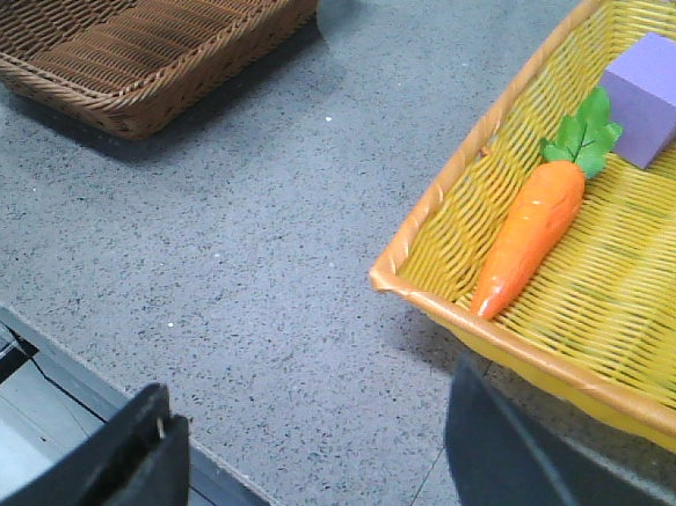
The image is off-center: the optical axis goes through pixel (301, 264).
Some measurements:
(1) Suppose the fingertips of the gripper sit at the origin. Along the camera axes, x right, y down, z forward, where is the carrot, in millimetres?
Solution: [138, -51, 236]
